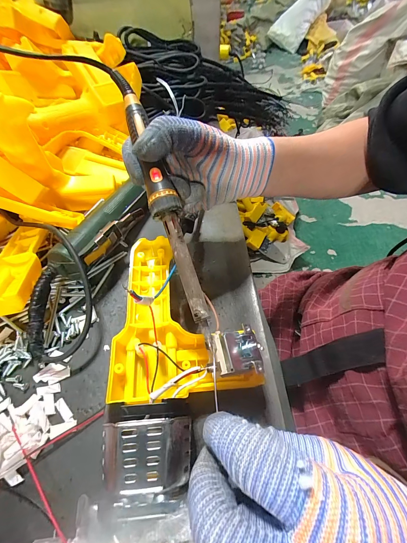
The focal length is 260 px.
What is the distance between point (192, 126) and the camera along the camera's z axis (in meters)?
0.20

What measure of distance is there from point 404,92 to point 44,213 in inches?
15.11

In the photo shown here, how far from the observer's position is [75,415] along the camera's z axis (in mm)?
202

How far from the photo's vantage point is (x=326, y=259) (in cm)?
126.4

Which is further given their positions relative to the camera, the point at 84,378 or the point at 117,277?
the point at 117,277

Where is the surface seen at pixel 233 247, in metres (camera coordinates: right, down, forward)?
(0.036, -0.030, 0.309)

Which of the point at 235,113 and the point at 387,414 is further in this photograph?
the point at 235,113

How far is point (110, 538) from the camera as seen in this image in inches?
5.56

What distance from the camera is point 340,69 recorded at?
2.07 m

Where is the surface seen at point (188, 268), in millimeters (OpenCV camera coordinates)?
(-12, -2, 187)

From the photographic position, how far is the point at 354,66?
206.3cm

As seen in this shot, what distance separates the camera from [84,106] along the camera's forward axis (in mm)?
362

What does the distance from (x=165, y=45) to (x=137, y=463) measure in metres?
0.65

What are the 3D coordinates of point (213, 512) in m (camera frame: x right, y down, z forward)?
(0.004, 0.094, 0.102)

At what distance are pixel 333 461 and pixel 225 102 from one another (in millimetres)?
593

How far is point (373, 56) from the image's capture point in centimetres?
199.0

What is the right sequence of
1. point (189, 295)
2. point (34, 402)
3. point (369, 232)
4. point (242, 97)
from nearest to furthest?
1. point (189, 295)
2. point (34, 402)
3. point (242, 97)
4. point (369, 232)

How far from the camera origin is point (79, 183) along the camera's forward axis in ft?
1.05

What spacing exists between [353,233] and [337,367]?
1.33m

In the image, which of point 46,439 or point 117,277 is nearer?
point 46,439

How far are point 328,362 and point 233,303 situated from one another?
0.401 feet

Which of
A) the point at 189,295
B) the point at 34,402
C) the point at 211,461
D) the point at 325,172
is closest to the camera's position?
the point at 211,461

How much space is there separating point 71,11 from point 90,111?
0.30 metres
